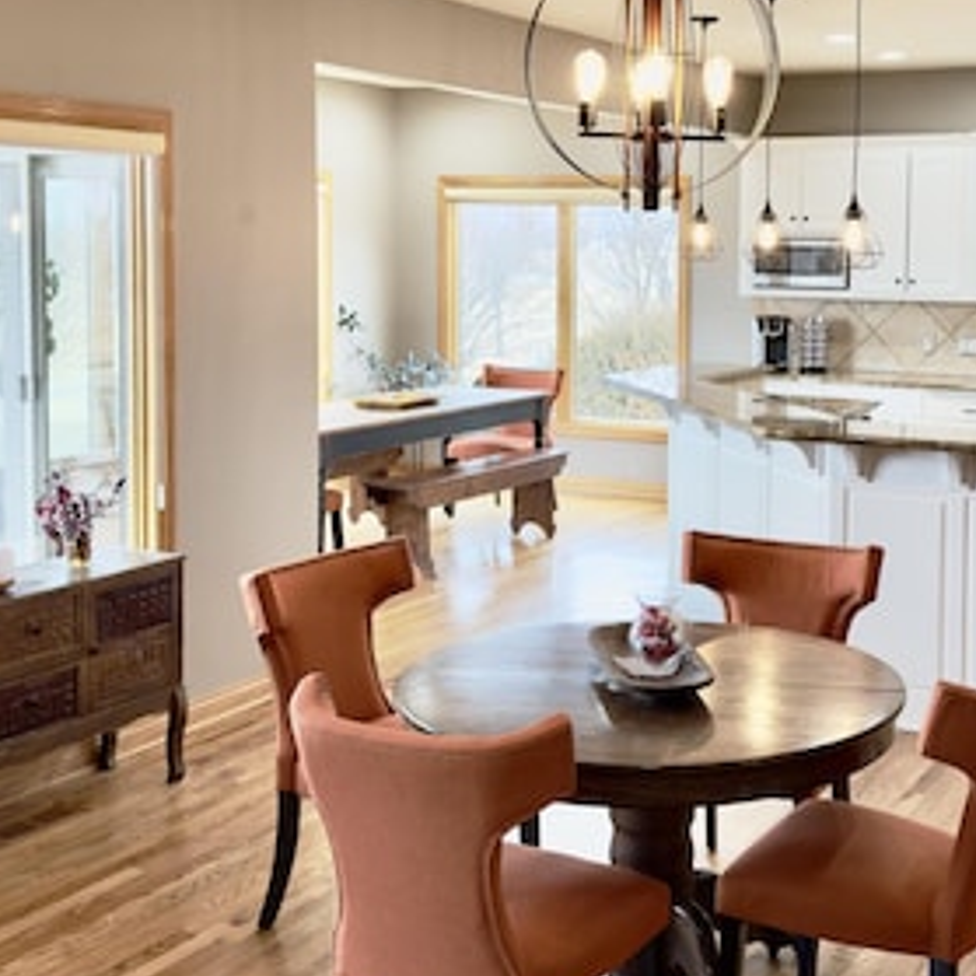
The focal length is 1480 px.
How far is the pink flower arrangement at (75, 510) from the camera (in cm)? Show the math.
Opposite edges: (34, 503), (119, 503)
True size ≈ 25.7 cm
Size in pixels = 119 − 34 = 85 px
Depth = focal length × true size / size in pixels = 1480 × 25.7 / 85 = 447.5 cm
